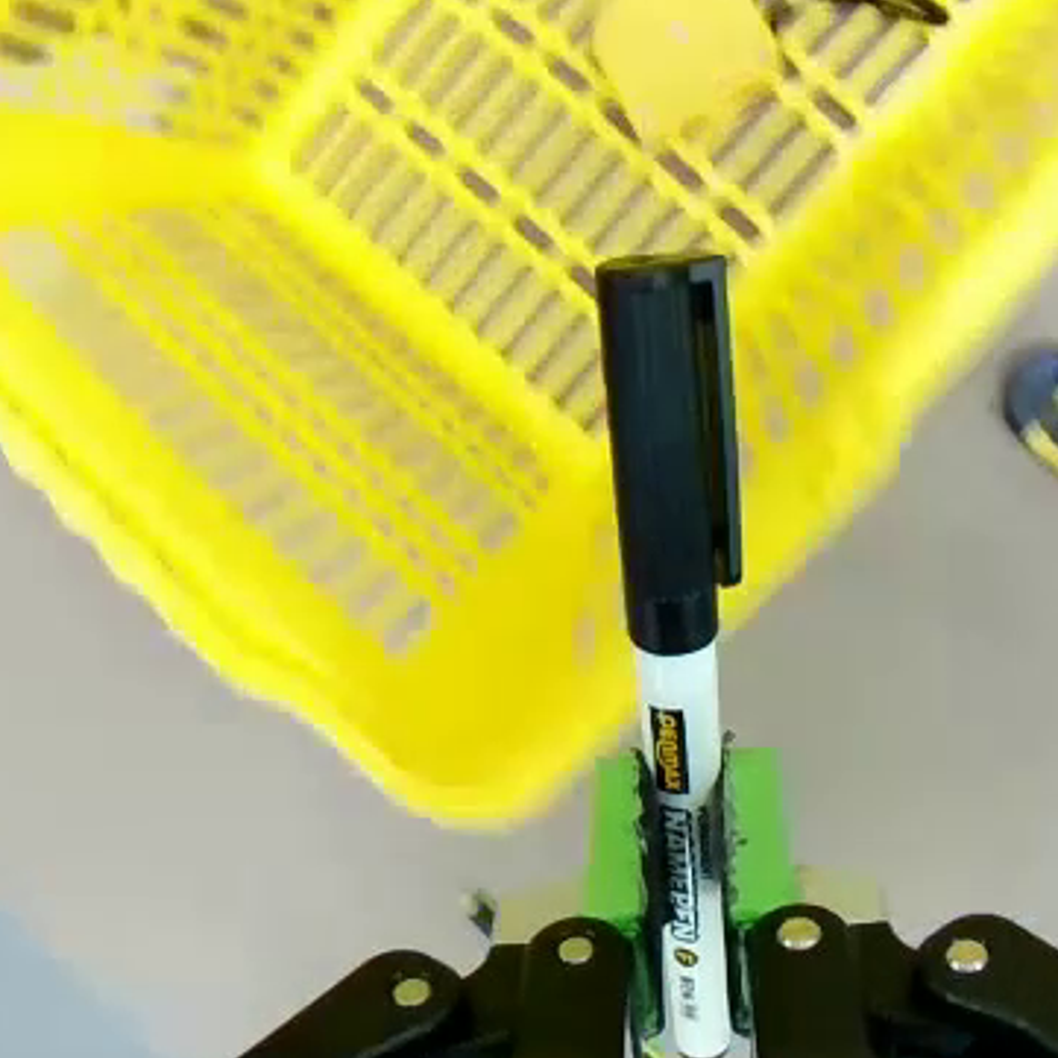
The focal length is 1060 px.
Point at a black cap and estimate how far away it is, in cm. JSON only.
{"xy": [660, 300], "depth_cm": 11.4}
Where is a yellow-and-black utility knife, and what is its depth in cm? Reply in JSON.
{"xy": [1050, 408], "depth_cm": 37.0}
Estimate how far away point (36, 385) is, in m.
0.240
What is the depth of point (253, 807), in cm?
48.1
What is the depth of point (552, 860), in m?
0.460
